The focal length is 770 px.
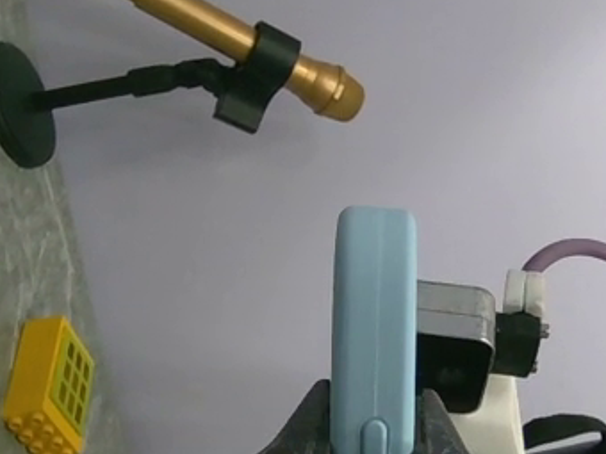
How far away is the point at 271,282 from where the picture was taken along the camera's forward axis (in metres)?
0.836

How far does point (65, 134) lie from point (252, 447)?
0.384m

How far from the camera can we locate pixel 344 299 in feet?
0.365

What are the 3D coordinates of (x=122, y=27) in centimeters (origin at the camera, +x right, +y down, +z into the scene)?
(-18.0, -20.1, 84.7)

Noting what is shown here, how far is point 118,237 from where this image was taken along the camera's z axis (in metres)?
0.843

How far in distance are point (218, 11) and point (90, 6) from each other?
0.224m

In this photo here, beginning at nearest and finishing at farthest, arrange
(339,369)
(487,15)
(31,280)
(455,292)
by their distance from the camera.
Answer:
(339,369), (455,292), (31,280), (487,15)

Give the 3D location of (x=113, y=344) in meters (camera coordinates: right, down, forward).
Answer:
(-0.199, 0.127, 0.848)

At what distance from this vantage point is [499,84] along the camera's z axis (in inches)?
32.35

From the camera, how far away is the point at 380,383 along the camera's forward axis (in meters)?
0.106

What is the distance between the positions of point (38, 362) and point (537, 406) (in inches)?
21.05

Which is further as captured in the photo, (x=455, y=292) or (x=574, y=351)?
(x=574, y=351)

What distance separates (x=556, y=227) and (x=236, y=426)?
0.417 meters

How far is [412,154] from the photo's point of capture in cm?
82.6

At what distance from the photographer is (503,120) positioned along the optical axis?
82.2cm

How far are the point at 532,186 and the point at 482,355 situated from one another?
0.632 metres

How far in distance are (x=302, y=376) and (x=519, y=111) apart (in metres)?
0.372

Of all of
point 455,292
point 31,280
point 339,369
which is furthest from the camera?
point 31,280

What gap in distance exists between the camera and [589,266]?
32.98 inches

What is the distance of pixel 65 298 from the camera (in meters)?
0.751

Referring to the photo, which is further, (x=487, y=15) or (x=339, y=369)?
(x=487, y=15)

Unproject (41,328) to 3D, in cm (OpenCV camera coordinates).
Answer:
(-20.8, 8.4, 64.9)

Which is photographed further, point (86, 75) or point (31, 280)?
point (86, 75)
